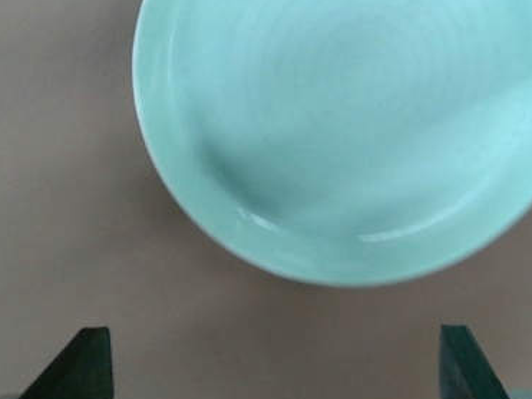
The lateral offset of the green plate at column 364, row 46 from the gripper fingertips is 3.3 cm to the right.
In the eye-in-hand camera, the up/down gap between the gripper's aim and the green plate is 9.0 cm up.
